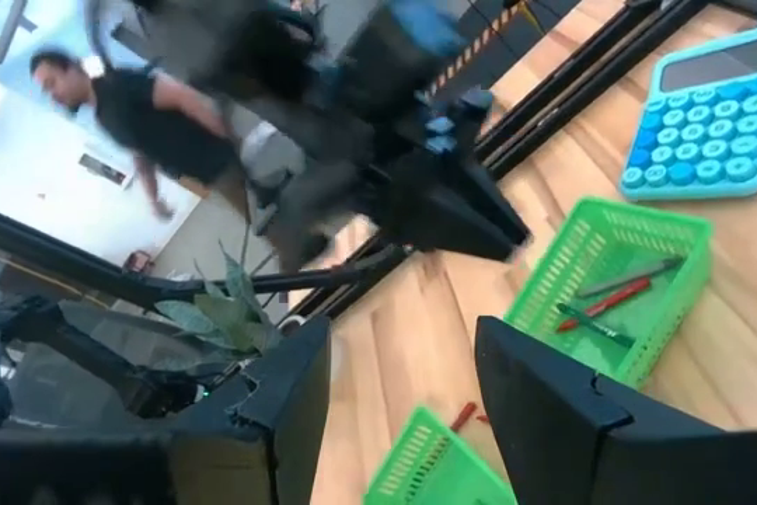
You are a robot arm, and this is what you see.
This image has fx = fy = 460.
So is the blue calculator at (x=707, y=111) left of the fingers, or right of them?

right

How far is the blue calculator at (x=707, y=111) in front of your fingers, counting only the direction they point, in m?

0.307

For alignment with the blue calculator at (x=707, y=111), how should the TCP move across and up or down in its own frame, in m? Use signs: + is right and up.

0.283, 0.036

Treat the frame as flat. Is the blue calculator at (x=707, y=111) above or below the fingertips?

above

